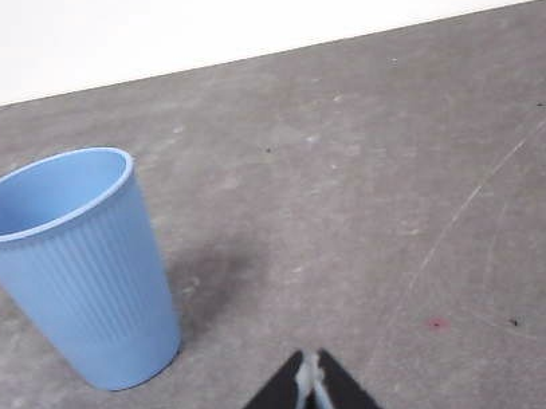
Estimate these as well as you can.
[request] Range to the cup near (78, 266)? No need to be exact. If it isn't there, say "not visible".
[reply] 27 cm.
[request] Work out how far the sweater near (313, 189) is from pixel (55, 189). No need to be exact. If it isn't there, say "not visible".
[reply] not visible
